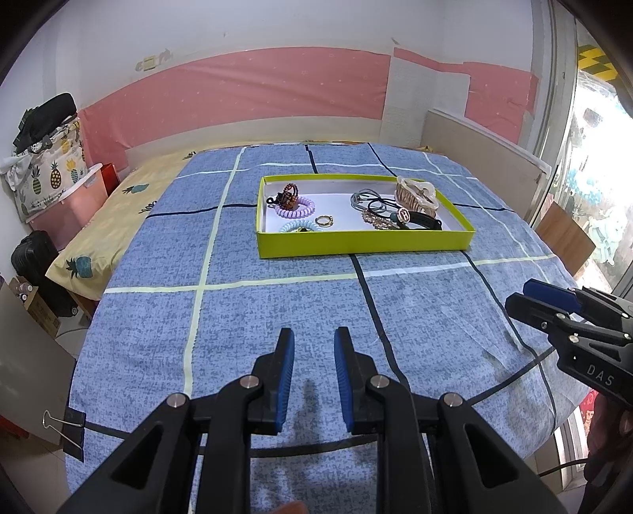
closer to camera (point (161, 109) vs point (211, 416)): point (211, 416)
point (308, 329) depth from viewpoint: 19.8 centimetres
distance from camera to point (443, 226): 32.6 centimetres
